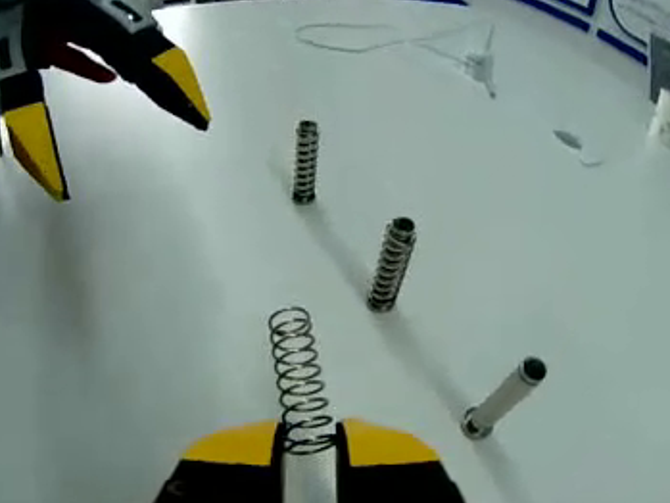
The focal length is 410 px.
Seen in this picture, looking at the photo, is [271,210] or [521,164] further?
[521,164]

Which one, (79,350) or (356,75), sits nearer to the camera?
(79,350)

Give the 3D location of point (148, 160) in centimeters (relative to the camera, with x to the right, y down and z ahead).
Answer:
(-14.8, -7.2, 29.3)

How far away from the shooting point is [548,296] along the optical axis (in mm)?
239

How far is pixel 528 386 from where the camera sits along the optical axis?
0.442ft

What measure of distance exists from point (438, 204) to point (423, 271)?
7.1cm

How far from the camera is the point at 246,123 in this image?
34.5 centimetres

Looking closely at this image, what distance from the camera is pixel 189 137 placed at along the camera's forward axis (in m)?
0.32

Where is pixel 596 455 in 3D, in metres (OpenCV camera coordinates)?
(0.140, 0.110, 0.163)

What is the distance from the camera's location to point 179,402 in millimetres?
167

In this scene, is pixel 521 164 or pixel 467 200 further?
pixel 521 164

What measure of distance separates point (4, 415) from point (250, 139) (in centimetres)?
27.5

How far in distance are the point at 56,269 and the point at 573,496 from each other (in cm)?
31.5

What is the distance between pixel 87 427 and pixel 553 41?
1.22 meters

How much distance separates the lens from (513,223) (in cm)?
28.7

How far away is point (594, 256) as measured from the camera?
273 millimetres

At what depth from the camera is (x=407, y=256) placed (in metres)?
0.19

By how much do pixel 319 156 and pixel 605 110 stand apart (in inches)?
21.13

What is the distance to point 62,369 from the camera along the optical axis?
16.5 cm

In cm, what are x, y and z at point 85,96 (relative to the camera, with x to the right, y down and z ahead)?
(-28.0, -17.3, 37.0)

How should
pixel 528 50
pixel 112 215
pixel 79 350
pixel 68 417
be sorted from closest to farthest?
pixel 68 417 < pixel 79 350 < pixel 112 215 < pixel 528 50

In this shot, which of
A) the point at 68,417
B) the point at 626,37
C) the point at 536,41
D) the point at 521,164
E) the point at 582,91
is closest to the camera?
the point at 68,417
